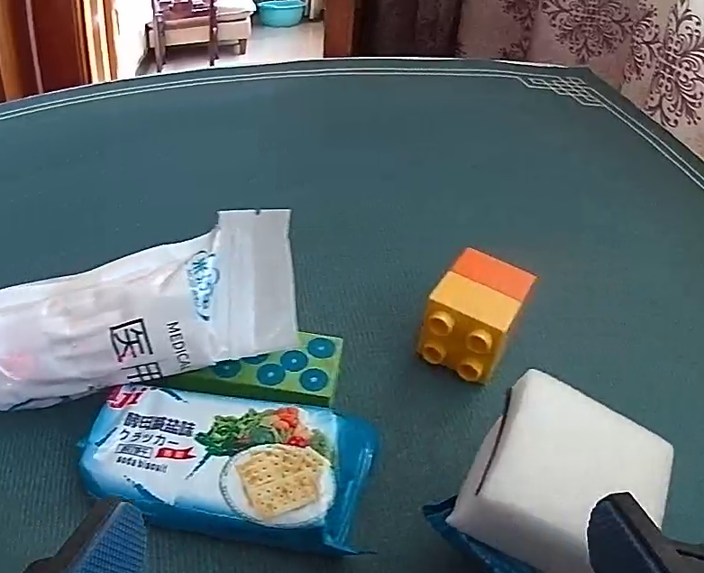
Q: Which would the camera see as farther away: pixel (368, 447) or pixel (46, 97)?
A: pixel (46, 97)
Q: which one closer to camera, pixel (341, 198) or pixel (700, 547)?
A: pixel (700, 547)
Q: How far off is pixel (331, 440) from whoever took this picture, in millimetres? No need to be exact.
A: 164 mm
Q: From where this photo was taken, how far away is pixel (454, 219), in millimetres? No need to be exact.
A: 300 mm
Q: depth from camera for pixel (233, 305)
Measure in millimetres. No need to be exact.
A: 173 mm
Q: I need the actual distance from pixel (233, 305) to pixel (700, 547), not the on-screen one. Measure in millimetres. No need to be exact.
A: 166 mm
